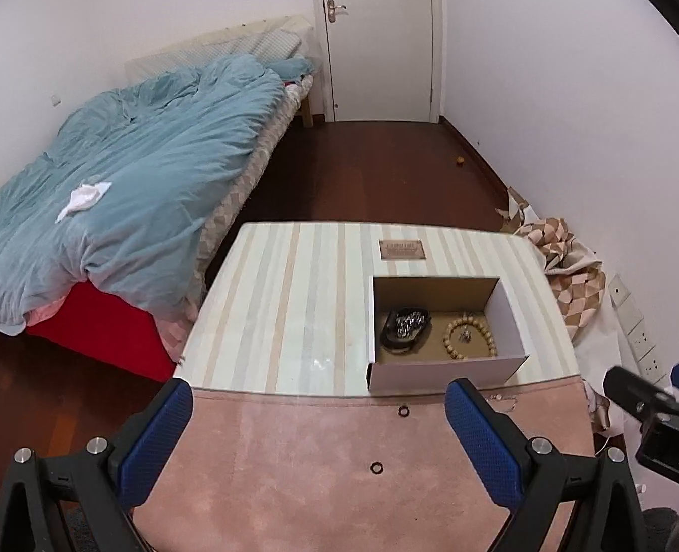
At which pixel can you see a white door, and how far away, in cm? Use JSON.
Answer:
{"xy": [380, 35], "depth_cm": 175.6}

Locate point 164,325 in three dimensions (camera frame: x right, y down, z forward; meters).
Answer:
(-0.315, 0.088, 0.487)

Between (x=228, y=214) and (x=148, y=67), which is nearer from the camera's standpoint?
(x=228, y=214)

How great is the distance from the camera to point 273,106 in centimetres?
99.5

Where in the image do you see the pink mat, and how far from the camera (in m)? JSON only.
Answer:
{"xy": [315, 477], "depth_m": 0.273}

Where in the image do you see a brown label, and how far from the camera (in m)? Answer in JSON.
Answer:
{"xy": [402, 249], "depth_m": 0.511}

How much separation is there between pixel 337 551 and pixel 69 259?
562 mm

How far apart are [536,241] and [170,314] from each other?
94.5 cm

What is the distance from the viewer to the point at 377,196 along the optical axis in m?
1.47

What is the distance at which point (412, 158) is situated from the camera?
5.837ft

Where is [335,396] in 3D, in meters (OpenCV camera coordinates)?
(-0.004, 0.140, 0.340)

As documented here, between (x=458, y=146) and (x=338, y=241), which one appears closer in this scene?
(x=338, y=241)

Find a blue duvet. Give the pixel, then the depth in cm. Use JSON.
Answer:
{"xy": [114, 191], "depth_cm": 41.7}

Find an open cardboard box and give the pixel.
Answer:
(446,376)

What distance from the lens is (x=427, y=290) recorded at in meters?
0.39

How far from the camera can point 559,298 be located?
2.394ft

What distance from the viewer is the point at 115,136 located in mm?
1048

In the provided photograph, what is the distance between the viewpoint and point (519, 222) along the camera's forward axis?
3.091 feet

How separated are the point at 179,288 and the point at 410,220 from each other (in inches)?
42.54

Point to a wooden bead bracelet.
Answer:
[468, 336]

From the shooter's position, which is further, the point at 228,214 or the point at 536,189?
the point at 536,189

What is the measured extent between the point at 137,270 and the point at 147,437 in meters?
0.43

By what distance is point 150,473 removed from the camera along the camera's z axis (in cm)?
6.2
